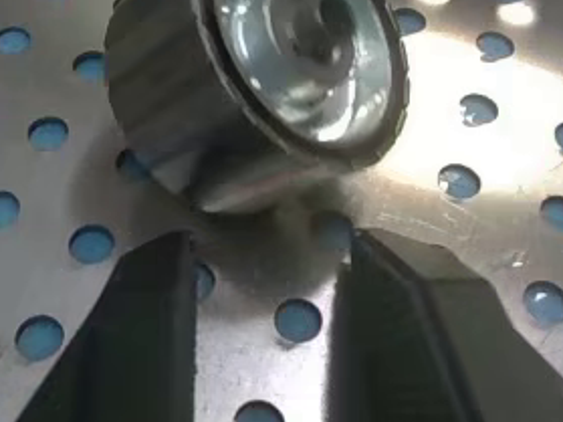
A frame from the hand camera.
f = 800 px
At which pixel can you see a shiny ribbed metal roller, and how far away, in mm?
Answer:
column 261, row 63, 97mm
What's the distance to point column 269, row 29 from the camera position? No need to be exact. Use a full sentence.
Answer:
The distance between the camera and point column 269, row 29 comes out to 99mm.
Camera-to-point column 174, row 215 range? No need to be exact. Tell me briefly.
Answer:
Measured from the camera, point column 174, row 215 is 117mm away.
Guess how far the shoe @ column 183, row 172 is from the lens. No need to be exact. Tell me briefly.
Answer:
I can't find the shoe in this picture.
